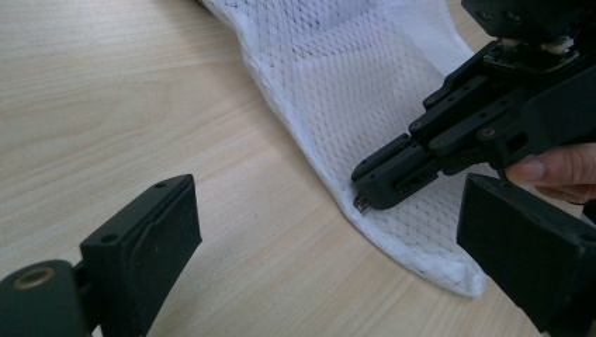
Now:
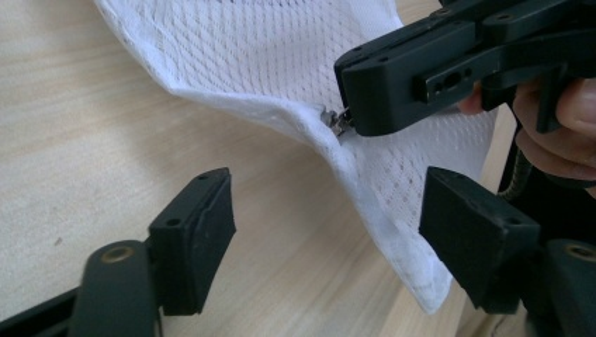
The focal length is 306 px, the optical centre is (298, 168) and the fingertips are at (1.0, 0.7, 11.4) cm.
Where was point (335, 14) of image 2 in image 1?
[400, 48]
